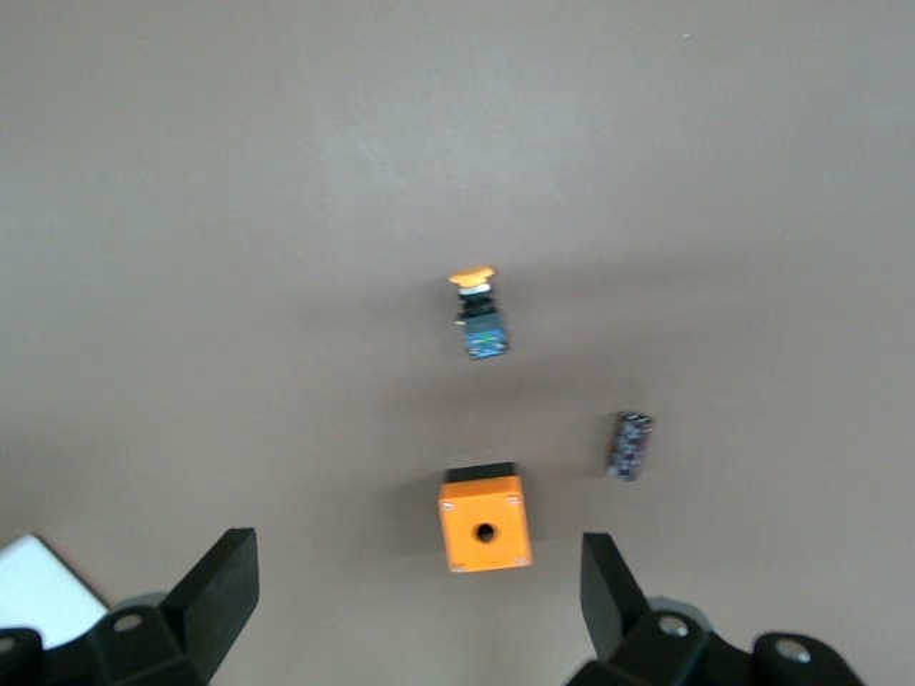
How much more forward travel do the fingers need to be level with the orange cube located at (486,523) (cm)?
34.1 cm
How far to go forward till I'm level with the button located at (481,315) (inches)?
13.6 in
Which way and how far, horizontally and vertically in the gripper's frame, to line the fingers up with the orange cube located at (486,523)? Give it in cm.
right by 3.8 cm and down by 14.9 cm
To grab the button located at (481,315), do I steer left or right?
right
